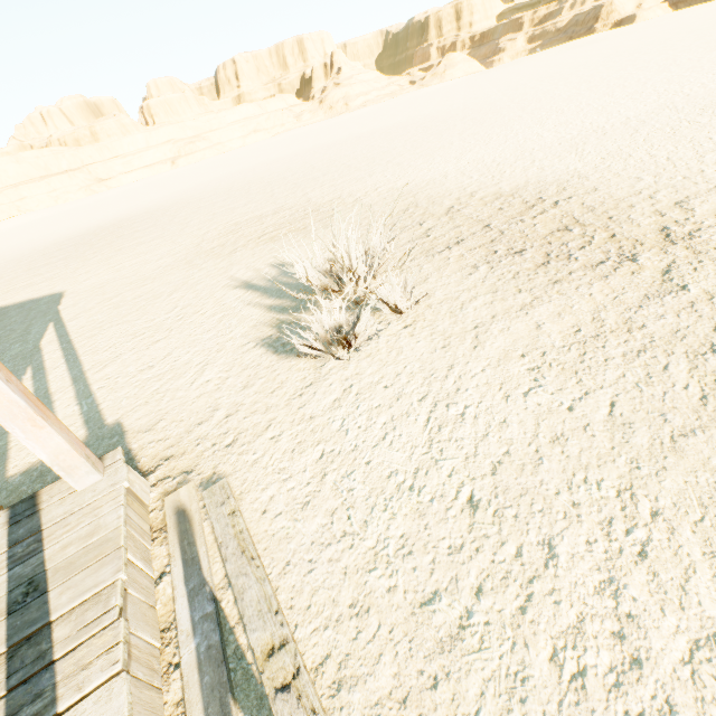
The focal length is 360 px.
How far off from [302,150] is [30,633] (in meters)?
34.2

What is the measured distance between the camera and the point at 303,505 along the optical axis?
8.35ft

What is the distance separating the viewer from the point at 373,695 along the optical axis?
165cm

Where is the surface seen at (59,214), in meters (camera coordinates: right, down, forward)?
(-41.59, -20.05, 49.94)

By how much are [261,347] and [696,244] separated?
5109 mm

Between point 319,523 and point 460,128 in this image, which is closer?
point 319,523

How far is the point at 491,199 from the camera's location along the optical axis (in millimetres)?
6965

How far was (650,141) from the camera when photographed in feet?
24.2

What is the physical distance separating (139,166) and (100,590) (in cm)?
9453

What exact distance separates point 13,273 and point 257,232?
13.1 m

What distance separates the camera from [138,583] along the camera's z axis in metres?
2.18

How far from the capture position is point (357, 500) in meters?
2.46

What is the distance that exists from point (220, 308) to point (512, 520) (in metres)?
5.35

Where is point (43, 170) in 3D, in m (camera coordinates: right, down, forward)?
(-59.54, -35.43, 67.69)

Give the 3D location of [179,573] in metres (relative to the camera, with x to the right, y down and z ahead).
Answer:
(-1.16, 1.40, 2.32)

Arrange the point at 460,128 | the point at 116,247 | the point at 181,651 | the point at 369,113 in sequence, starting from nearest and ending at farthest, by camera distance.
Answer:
the point at 181,651, the point at 116,247, the point at 460,128, the point at 369,113

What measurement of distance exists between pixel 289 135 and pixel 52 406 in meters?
75.7

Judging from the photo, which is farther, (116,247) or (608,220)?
(116,247)

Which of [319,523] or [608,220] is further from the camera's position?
[608,220]

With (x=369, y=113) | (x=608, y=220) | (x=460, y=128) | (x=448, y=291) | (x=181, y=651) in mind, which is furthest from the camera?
(x=369, y=113)

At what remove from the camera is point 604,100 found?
12680mm

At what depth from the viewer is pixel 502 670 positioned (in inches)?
63.1

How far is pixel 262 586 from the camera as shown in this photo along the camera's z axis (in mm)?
2105
